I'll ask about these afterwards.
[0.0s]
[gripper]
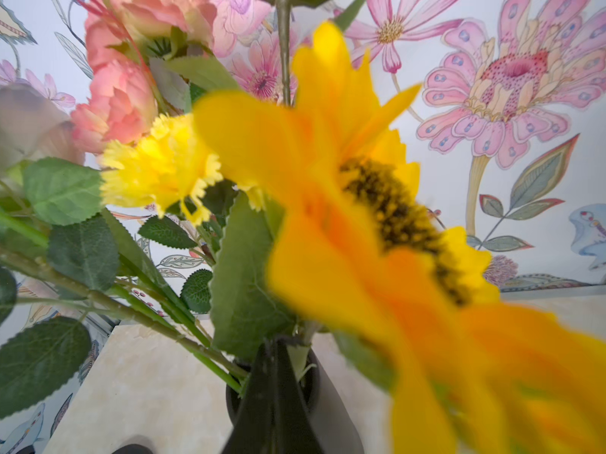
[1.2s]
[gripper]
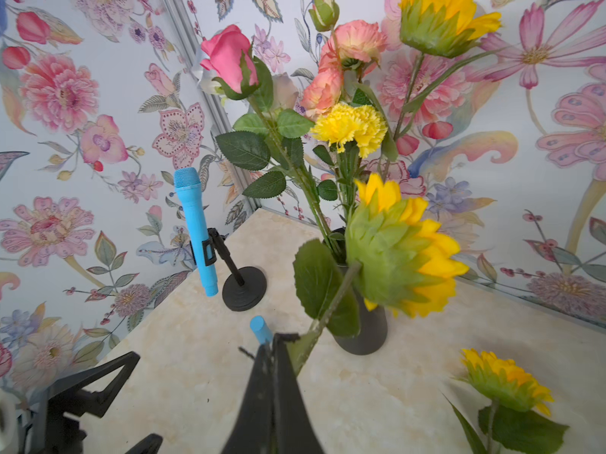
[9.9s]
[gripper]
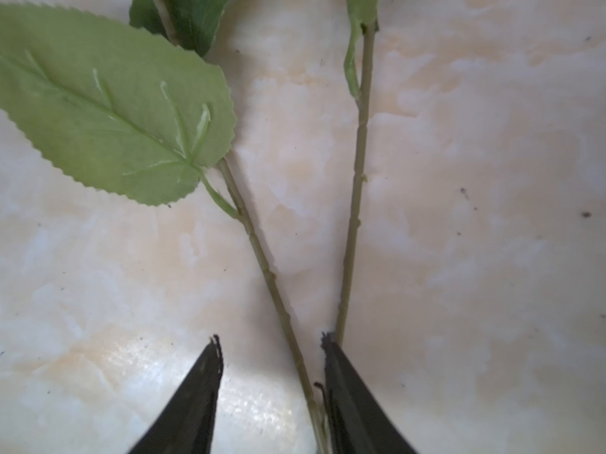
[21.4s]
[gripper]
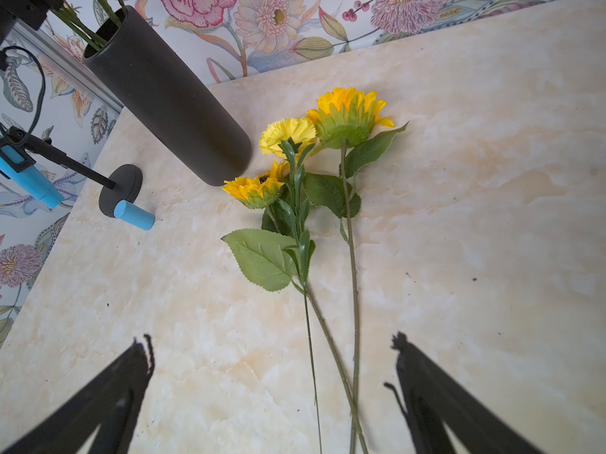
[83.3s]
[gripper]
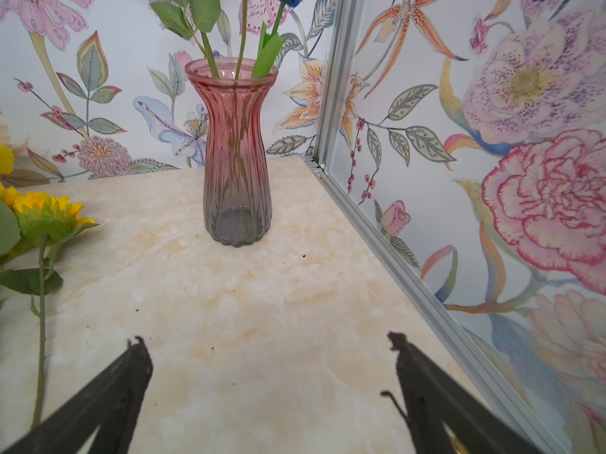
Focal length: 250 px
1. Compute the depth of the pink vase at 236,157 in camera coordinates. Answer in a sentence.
The camera's distance to the pink vase at 236,157 comes out to 11.6 inches.
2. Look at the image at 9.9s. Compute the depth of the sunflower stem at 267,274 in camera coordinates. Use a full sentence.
Seen from the camera, the sunflower stem at 267,274 lies at a depth of 4.5 inches.
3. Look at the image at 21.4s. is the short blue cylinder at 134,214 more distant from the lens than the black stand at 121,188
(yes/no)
No
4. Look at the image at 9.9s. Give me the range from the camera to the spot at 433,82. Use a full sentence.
From where the picture was taken, the spot at 433,82 is about 4.7 inches away.
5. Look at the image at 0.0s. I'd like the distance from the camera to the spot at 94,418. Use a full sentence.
Judging by eye, the spot at 94,418 is 15.4 inches from the camera.
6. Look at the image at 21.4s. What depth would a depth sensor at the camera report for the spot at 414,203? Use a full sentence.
Along the camera's viewing axis, the spot at 414,203 is 11.0 inches out.
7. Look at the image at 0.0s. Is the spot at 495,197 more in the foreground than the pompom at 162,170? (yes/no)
No
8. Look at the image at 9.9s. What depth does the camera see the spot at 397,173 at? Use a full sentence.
Measured from the camera, the spot at 397,173 is 4.6 inches away.
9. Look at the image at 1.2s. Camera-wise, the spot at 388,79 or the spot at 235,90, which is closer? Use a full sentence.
Comparing how far the spot at 388,79 and the spot at 235,90 are from the camera, the nearer is the spot at 235,90.
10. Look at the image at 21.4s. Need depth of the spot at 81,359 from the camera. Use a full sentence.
The estimated depth of the spot at 81,359 from the camera is 14.6 inches.
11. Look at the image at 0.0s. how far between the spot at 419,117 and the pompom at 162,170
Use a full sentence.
The real-world distance between the spot at 419,117 and the pompom at 162,170 is approximately 10.5 inches.
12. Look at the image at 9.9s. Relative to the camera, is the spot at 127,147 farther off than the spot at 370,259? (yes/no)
No
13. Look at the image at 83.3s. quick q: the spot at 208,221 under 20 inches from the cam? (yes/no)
Yes
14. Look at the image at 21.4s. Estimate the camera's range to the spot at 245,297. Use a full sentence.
Measured from the camera, the spot at 245,297 is 12.1 inches away.
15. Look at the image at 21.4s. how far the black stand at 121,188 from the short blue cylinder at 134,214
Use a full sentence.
The actual distance between the black stand at 121,188 and the short blue cylinder at 134,214 is close to 5.2 inches.
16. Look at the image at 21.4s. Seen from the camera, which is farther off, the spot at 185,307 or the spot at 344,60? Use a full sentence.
Of the spot at 185,307 and the spot at 344,60, the one sitting further away is the spot at 344,60.
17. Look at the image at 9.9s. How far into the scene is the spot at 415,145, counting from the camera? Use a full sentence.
Seen from the camera, the spot at 415,145 lies at a depth of 4.7 inches.
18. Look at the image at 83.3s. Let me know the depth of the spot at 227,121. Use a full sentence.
The z-distance from the camera to the spot at 227,121 is 10.5 inches.
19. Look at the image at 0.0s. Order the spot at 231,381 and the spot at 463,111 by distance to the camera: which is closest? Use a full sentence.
Comparing how far the spot at 231,381 and the spot at 463,111 are from the camera, the nearer is the spot at 231,381.
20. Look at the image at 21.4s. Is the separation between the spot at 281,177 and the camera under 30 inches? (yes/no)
Yes
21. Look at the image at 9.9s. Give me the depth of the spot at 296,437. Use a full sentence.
The camera sees the spot at 296,437 at a depth of 4.5 inches.
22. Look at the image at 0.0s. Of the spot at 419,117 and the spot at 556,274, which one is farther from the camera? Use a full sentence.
Of the spot at 556,274 and the spot at 419,117, the one with the larger depth is the spot at 556,274.
